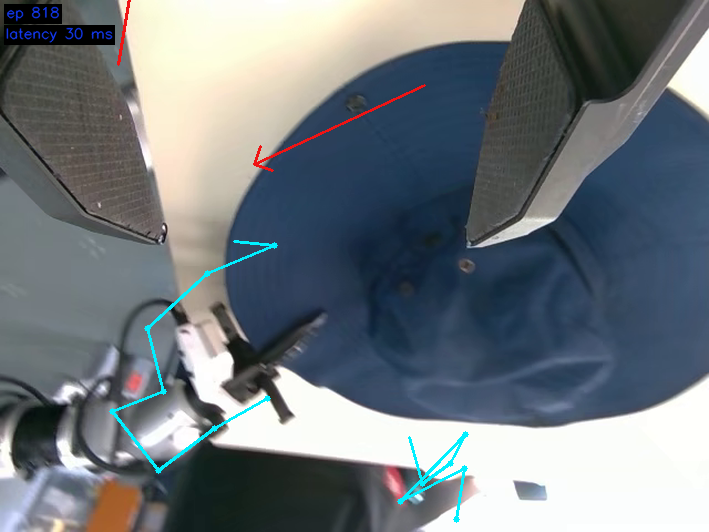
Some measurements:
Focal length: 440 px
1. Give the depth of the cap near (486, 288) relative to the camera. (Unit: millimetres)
264 mm
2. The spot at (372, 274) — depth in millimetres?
322 mm
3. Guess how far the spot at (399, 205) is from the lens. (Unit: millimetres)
289 mm
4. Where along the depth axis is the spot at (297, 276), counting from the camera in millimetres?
346 mm
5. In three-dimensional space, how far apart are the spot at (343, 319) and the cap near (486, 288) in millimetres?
150 mm
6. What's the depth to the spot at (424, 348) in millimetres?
277 mm
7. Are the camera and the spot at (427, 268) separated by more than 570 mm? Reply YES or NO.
NO
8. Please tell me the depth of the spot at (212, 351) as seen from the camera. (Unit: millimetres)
343 mm
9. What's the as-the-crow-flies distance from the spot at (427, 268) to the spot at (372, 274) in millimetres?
56 mm
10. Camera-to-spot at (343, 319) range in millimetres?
380 mm
